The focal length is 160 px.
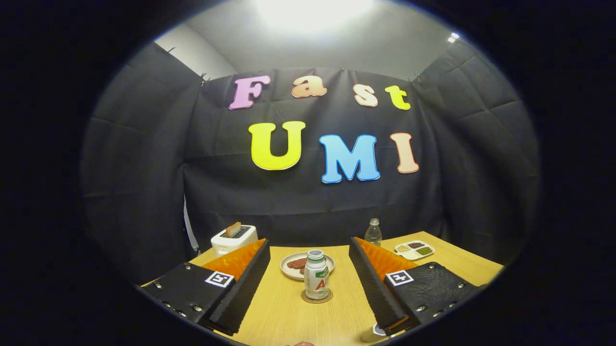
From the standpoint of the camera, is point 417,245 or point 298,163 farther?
point 298,163

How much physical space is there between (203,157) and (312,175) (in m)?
0.61

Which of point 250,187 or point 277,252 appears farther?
point 250,187

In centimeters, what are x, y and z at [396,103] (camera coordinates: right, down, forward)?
(59.6, -61.8, 88.1)

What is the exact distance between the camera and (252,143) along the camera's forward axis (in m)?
0.75

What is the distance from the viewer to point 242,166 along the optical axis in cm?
73.9

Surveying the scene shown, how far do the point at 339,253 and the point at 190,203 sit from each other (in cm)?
83.3

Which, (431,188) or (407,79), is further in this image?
(407,79)

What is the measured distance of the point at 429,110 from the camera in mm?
815

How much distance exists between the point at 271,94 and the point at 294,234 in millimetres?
922

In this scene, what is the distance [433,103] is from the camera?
746mm

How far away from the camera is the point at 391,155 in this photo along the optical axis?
2.723 feet

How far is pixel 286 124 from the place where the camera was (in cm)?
78.5

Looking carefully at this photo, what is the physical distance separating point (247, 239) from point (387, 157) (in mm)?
832

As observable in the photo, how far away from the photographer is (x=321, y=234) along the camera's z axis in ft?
2.48

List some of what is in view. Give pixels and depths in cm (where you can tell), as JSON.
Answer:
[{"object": "clear bottle", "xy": [372, 232]}, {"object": "plate", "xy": [288, 270], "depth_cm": 44.8}, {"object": "wooden table", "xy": [284, 307]}, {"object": "toaster", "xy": [234, 240], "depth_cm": 40.6}, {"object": "divided tray", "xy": [414, 250], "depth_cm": 46.9}, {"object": "round coaster", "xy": [316, 298]}]

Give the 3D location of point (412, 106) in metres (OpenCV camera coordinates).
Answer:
(0.752, -0.626, 0.890)

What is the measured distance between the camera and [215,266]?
77 millimetres
